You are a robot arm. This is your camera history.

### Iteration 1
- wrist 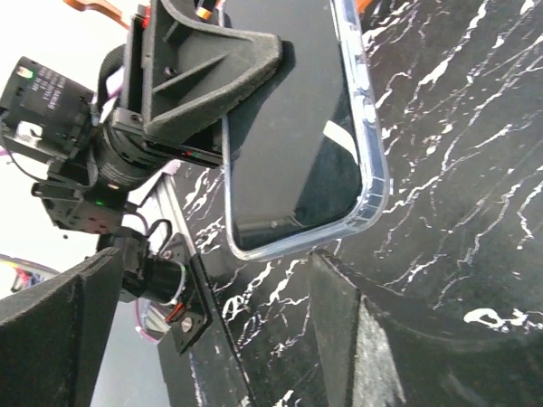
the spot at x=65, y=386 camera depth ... 9.3cm
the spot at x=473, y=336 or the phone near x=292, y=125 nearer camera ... the spot at x=473, y=336
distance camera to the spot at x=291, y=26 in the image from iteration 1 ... 15.9cm

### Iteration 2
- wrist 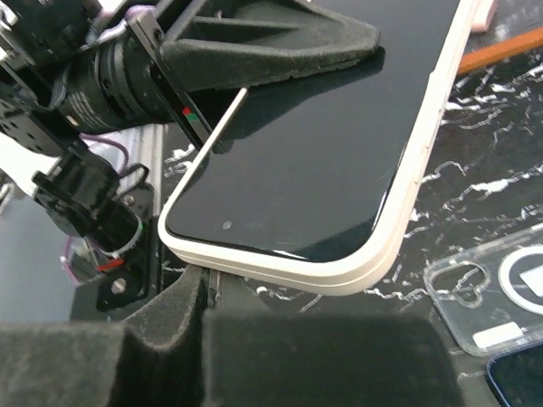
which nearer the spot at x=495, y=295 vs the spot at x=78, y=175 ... the spot at x=495, y=295
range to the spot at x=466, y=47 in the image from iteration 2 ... 47.6cm
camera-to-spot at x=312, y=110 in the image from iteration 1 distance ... 14.1cm
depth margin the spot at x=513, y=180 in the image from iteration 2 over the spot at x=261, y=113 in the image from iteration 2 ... 22.1cm
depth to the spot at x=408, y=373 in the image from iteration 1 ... 6.9cm
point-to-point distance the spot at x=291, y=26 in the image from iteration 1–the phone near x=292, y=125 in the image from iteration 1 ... 4.3cm
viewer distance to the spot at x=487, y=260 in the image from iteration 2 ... 32.6cm
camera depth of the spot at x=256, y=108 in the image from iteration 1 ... 16.8cm
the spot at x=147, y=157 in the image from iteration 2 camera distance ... 62.6cm
